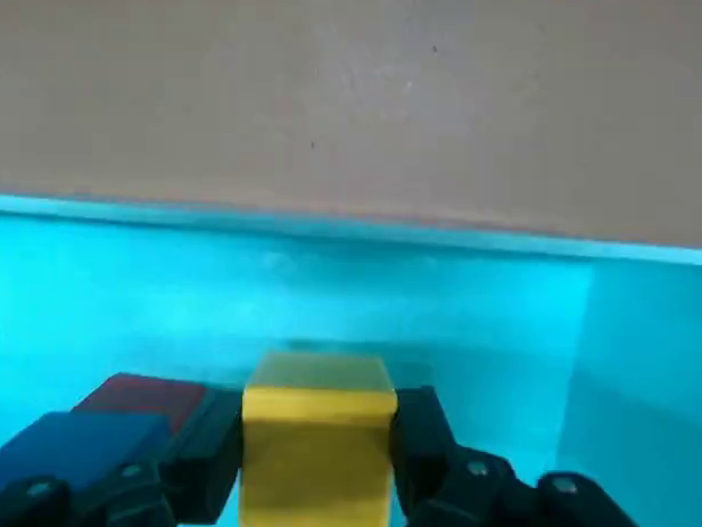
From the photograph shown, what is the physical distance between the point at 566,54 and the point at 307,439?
18.5cm

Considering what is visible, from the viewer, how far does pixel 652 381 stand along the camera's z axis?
161mm

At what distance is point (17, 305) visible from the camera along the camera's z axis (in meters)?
0.216

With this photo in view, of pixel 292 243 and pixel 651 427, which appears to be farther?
pixel 292 243

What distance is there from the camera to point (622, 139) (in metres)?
0.193

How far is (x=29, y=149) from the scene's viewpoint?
0.201 metres

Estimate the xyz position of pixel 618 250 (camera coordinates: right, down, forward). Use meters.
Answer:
(0.063, -0.003, 0.102)

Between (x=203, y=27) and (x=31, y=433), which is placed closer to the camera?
(x=31, y=433)

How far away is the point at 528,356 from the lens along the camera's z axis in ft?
0.696

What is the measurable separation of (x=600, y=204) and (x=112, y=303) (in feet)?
0.772

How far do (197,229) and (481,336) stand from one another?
0.472 feet

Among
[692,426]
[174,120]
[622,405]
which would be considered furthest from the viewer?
[174,120]

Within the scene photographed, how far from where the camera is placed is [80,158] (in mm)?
201

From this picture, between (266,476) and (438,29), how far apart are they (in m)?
0.183

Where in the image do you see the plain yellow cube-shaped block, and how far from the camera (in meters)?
(315, 460), 0.130 meters

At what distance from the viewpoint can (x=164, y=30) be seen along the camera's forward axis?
0.622 ft

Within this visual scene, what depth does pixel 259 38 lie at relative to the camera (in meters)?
0.189

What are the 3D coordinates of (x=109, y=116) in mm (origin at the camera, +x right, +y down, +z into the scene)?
(-109, -66, 197)
